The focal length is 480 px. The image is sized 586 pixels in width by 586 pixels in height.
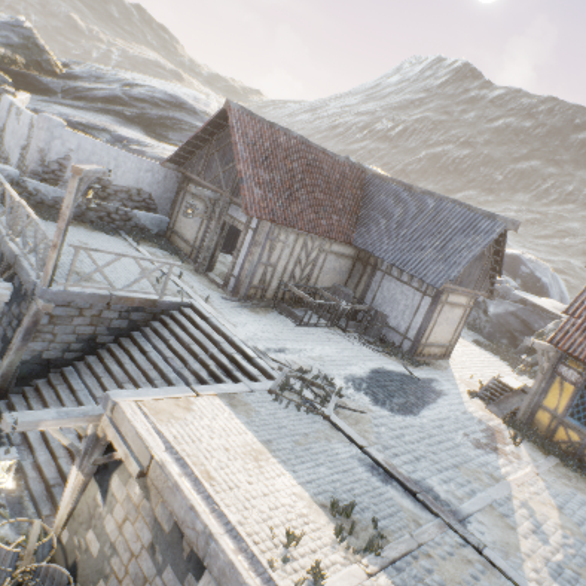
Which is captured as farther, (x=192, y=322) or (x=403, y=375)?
(x=403, y=375)

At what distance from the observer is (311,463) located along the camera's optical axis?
29.2ft

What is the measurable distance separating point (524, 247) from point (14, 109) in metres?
64.8

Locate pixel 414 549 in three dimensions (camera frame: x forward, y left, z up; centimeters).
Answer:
(753, -197, -411)

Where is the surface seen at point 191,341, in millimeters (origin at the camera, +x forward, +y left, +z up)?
(13341, 2702, -1314)

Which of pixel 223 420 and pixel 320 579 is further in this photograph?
pixel 223 420

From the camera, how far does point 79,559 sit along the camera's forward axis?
27.9ft

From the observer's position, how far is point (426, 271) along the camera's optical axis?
16.4 metres

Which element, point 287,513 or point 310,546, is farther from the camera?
point 287,513

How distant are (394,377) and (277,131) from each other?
990 cm

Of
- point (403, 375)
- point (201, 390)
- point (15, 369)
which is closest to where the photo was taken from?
point (201, 390)

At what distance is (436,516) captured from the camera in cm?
862

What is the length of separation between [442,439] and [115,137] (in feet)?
74.8

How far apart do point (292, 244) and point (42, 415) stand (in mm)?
10387

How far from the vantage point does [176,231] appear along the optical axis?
1953 centimetres

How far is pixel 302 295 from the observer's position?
1612cm

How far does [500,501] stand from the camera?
32.5ft

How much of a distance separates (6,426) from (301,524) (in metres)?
4.69

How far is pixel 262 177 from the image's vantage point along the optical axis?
52.8ft

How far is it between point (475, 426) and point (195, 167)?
44.2 ft

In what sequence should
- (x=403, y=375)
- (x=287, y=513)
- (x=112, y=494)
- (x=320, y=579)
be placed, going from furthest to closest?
(x=403, y=375) > (x=112, y=494) > (x=287, y=513) > (x=320, y=579)

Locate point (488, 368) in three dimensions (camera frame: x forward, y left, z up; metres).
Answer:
(20.67, -8.85, -3.37)

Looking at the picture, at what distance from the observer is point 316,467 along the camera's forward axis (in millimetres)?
8805
